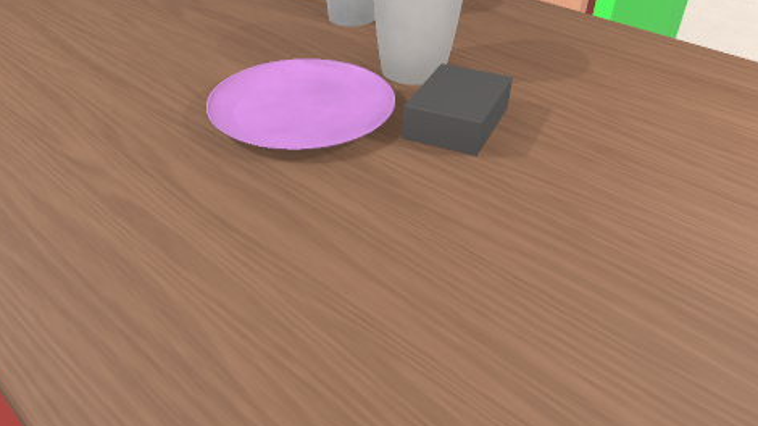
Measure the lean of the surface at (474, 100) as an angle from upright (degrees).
90°.
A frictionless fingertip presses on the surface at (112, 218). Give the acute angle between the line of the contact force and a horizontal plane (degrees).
90°.
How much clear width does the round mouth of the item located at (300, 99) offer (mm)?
175 millimetres.
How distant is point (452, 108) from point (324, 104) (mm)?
133 millimetres.
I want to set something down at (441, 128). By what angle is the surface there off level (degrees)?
90°.
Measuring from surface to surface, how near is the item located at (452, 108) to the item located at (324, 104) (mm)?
16 millimetres.
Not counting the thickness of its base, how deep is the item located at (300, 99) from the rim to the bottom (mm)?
11 millimetres.
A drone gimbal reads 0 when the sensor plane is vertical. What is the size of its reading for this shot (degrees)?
37°.
